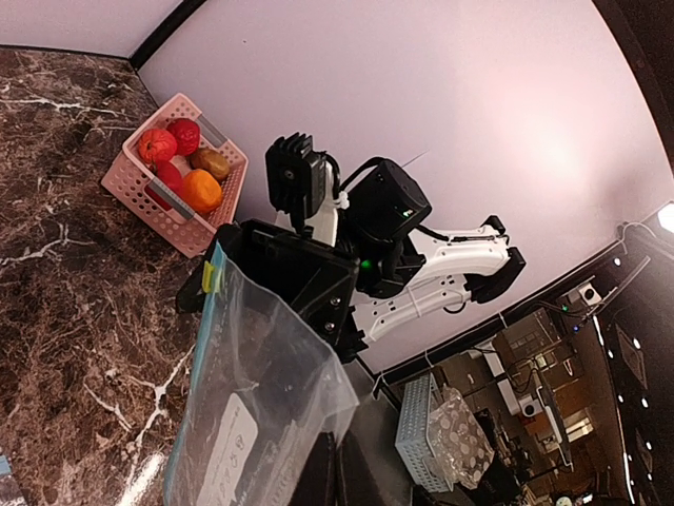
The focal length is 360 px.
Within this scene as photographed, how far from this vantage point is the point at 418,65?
0.643 m

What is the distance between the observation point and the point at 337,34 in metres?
0.651

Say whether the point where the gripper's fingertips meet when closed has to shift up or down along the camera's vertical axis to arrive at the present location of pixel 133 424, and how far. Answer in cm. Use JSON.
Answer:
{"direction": "down", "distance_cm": 13.1}

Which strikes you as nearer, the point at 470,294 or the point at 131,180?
the point at 131,180

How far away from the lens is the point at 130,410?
1.088 ft

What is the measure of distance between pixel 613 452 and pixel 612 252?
14.181ft

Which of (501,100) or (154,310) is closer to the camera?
(154,310)

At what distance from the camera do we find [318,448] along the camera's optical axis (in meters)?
0.080

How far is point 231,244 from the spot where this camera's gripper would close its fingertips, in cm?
18.8

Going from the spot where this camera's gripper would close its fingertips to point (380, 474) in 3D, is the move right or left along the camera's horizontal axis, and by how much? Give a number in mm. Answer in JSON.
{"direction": "right", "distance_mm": 108}

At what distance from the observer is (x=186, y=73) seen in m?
0.733

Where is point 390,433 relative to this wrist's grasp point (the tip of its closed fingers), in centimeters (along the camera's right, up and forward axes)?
(14.8, -37.7, 69.8)

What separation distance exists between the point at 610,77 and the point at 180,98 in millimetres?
914

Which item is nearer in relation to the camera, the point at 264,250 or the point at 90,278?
the point at 264,250

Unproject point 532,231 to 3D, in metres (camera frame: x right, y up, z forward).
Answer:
(0.447, 0.051, 0.703)

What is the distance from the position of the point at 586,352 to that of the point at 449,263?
518.6 cm

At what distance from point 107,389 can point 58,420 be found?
0.237 ft

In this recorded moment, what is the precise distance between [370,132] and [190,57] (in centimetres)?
46.1

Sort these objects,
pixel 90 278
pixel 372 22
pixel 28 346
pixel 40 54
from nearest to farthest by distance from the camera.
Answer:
pixel 28 346, pixel 90 278, pixel 40 54, pixel 372 22

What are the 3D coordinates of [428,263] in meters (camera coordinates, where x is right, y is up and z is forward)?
(0.116, -0.010, 0.408)

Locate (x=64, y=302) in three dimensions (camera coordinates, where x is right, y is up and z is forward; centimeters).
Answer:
(-29.4, -5.3, 32.8)

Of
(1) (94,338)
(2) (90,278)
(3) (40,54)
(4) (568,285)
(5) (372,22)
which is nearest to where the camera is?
(1) (94,338)

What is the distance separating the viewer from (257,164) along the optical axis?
77.3 centimetres

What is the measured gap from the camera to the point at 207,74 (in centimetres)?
72.6

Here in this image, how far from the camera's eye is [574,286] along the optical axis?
695mm

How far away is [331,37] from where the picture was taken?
0.655 meters

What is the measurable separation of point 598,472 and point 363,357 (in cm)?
440.5
